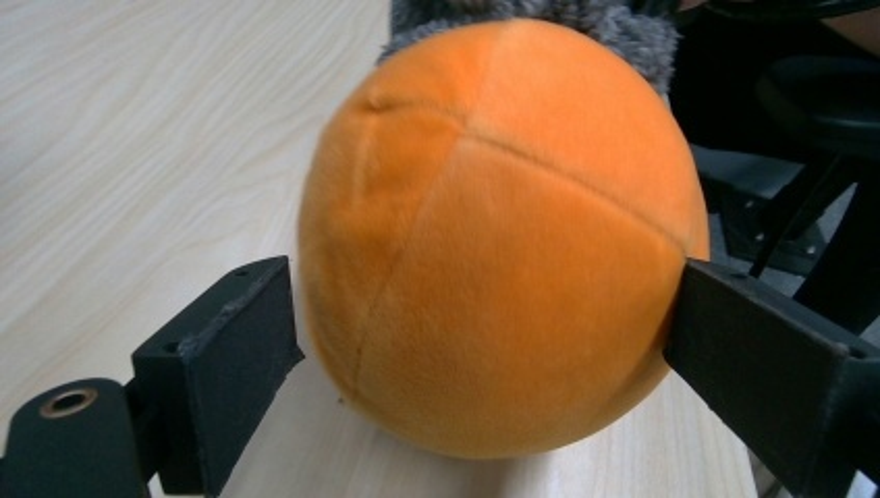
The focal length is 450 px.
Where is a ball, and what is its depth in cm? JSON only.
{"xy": [488, 239], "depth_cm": 7.6}
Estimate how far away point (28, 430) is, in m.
0.054
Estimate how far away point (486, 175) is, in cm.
7.5
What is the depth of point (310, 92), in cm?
30.0
